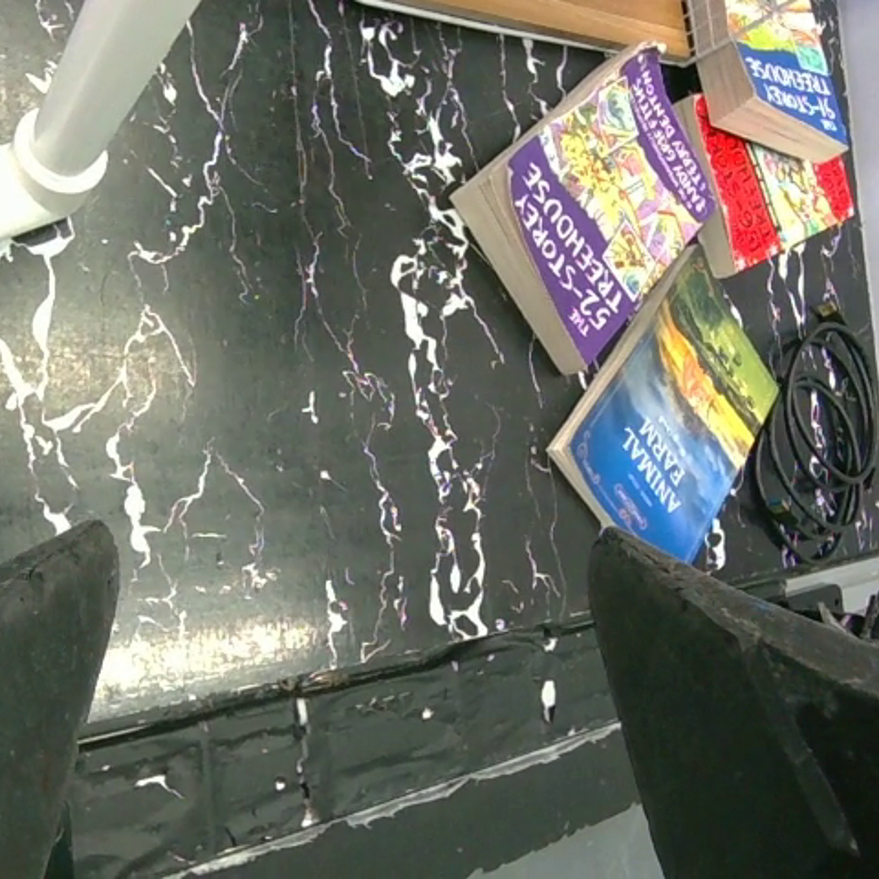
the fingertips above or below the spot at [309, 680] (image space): above
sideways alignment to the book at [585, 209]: 5 inches right
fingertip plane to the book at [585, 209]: 13 inches
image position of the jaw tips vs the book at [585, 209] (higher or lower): lower
